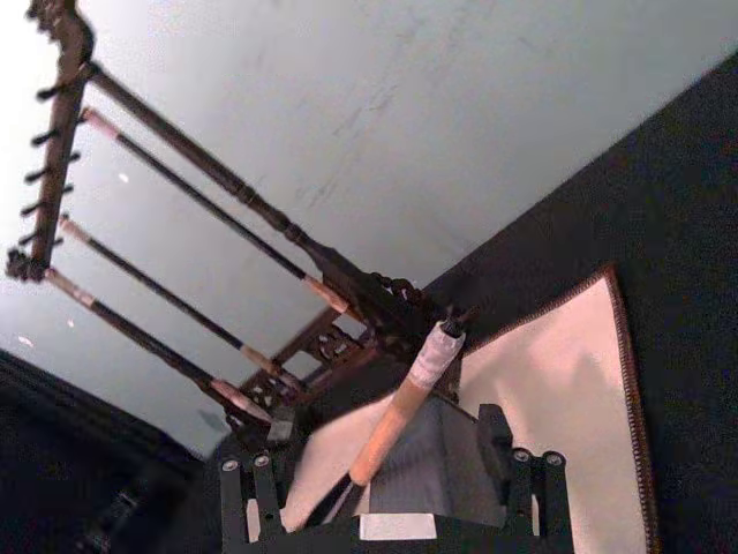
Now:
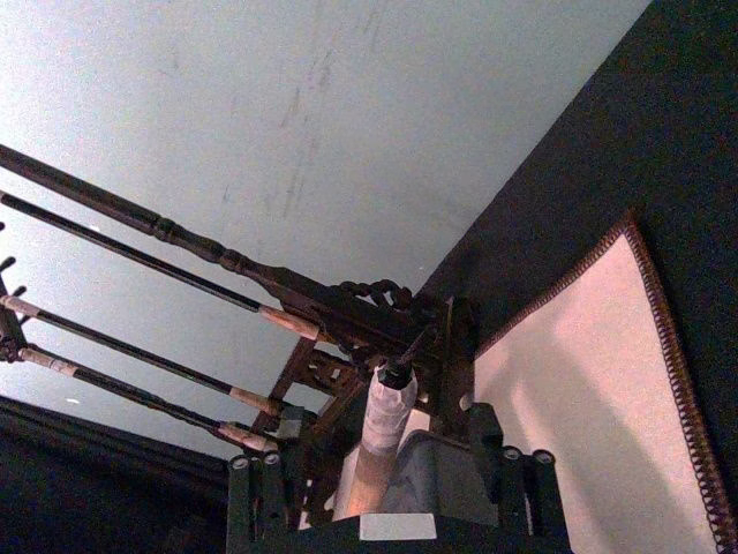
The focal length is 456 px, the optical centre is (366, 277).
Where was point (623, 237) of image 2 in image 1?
[603, 279]
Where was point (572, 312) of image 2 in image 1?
[553, 328]
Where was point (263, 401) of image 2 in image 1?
[267, 362]
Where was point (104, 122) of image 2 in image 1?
[173, 89]
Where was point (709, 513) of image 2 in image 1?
[633, 448]
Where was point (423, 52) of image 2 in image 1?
[470, 108]
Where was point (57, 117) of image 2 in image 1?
[130, 72]
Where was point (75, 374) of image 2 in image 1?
[93, 305]
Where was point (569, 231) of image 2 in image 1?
[556, 272]
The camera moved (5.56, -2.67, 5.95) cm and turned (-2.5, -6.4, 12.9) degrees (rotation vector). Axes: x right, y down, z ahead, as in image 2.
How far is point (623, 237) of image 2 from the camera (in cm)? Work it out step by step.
Match in image 1: (603, 279)
Lens distortion: small
With the camera's turn undone = (603, 279) rotated by (2.5, 6.4, -12.9) degrees = (664, 196)
Parallax in x = 664 − 623 = 41 px
Pixels from centre = 664 − 366 = 298 px
Depth = (focal length × move right − pixels from centre × move ahead) / parallax = (456 × 5.56 − 298 × 5.95) / 41 = (2535.36 − 1773.1) / 41 = 762.26 / 41 = 18.6 cm
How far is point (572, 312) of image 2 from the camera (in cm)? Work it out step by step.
Match in image 1: (553, 328)
Lens distortion: small
With the camera's turn undone = (553, 328) rotated by (2.5, 6.4, -12.9) degrees = (620, 259)
Parallax in y = 259 − 312 = -53 px
Pixels from centre = 259 − 277 = -18 px
Depth = (focal length × move down − pixels from centre × move ahead) / parallax = (456 × (-2.67) − (-18) × 5.95) / (-53) = (-1217.52 − (-107.1)) / (-53) = -1110.42 / (-53) = 21.0 cm
